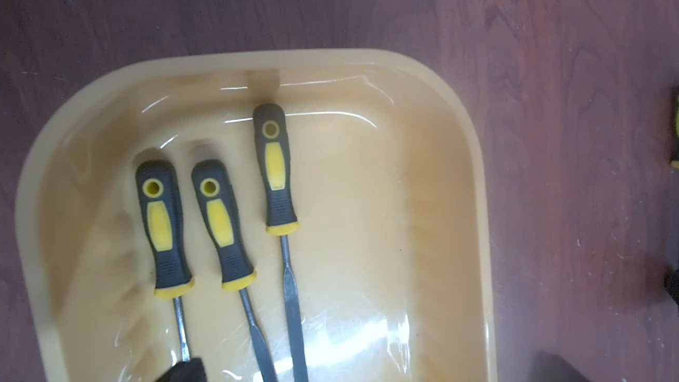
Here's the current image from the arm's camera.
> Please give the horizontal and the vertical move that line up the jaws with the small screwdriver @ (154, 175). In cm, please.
Left by 10.0cm; up by 1.3cm.
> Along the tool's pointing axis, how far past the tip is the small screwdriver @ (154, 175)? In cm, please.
8.2cm.
